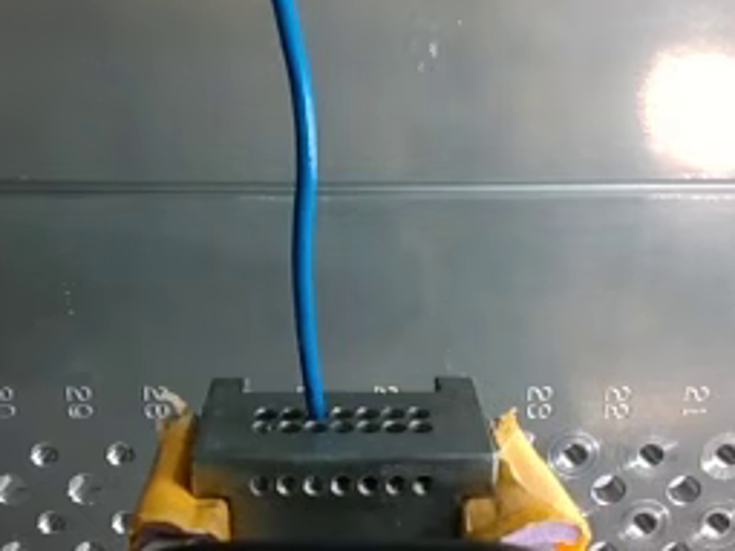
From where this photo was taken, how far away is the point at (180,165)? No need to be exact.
21cm.

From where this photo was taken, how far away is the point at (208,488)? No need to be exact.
12cm.

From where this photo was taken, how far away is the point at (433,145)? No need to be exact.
21cm.

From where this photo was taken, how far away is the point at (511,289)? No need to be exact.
22cm.

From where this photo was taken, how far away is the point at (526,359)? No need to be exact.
22cm.

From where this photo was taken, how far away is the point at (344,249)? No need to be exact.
22cm.

